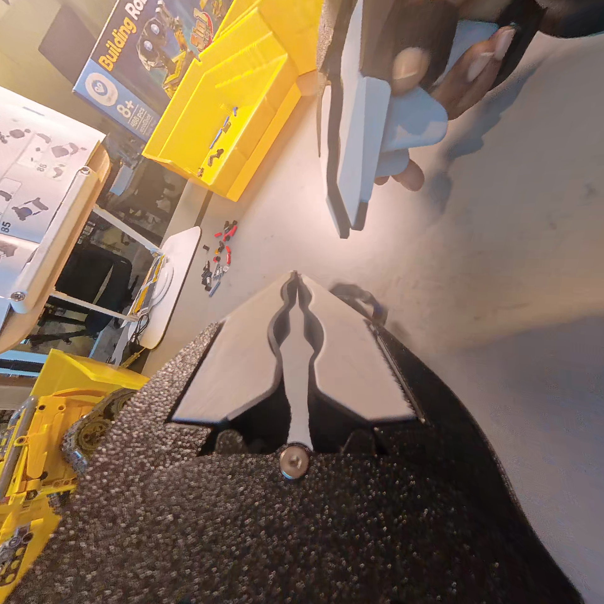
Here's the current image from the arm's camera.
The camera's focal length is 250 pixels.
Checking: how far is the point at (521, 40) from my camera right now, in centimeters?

14.0 centimeters

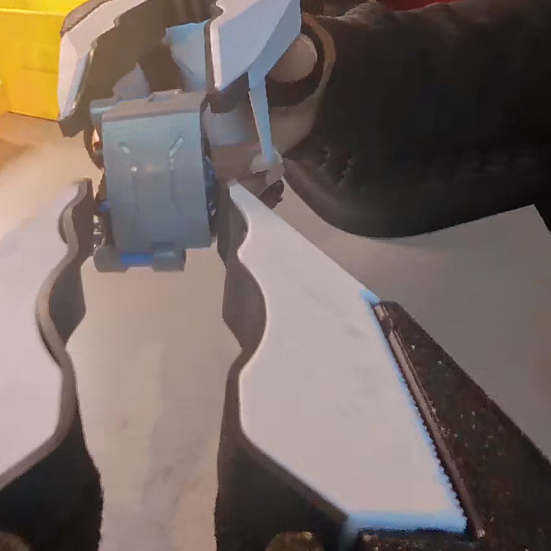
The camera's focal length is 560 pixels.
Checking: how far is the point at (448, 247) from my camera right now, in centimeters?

35.4 centimeters

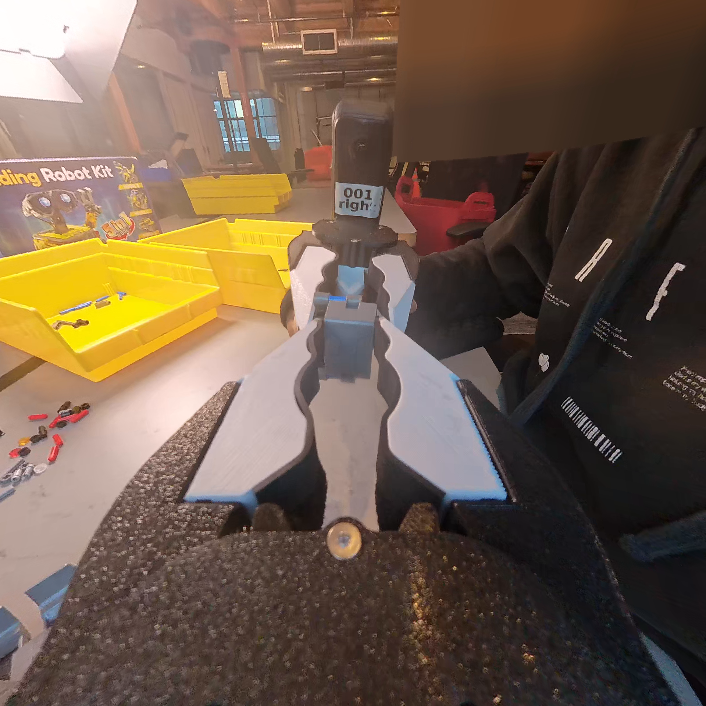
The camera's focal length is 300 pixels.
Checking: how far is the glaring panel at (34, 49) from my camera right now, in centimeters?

48.7 centimeters

